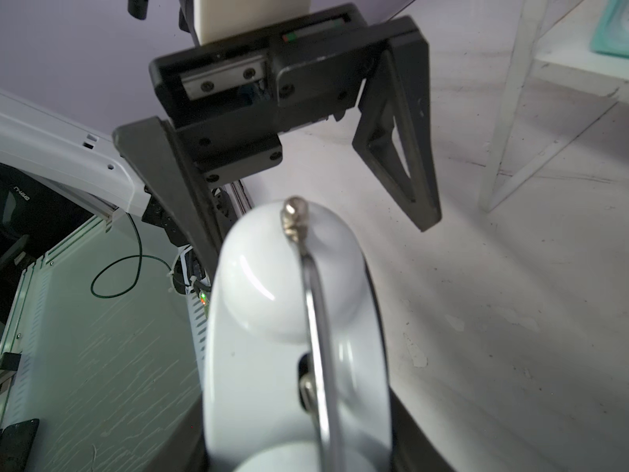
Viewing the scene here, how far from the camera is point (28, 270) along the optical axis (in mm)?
623

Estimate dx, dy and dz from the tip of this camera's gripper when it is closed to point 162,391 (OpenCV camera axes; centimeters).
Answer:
(-19.4, 14.2, 24.1)

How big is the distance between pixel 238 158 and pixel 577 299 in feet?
0.97

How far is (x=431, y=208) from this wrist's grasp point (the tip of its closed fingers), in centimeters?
9.0

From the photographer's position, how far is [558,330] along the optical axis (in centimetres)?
23.9

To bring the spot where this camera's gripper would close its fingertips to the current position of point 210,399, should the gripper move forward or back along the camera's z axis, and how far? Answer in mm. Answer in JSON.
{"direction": "back", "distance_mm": 28}

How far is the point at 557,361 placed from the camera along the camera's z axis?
0.23 metres

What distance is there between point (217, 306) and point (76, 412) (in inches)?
19.38

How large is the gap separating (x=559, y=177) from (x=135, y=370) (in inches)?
22.39

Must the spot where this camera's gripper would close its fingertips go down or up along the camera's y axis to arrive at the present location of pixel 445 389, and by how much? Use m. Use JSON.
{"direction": "down", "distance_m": 0.077}

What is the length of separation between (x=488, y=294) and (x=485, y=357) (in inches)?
2.12

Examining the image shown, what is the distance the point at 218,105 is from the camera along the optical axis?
0.13 meters

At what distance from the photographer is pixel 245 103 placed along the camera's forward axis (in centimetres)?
12.9

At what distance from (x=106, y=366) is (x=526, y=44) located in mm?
580

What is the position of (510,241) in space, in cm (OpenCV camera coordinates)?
(19.4, 0.5, 28.2)

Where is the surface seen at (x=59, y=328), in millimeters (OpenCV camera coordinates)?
(-490, 166, 471)

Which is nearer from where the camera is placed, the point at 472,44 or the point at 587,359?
the point at 587,359

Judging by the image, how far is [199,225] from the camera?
0.342 feet

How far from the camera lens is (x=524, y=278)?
264mm

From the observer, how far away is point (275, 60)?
0.367 feet

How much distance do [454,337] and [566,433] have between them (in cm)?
8.6

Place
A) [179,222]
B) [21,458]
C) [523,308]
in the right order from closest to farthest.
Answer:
[179,222] < [523,308] < [21,458]

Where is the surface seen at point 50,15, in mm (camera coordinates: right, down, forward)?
(-410, -319, 370)

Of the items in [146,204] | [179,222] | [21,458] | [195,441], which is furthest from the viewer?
[21,458]

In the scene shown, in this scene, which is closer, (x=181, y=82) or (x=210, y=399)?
(x=210, y=399)

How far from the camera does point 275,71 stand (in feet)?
0.37

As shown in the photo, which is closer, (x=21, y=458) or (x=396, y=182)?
(x=396, y=182)
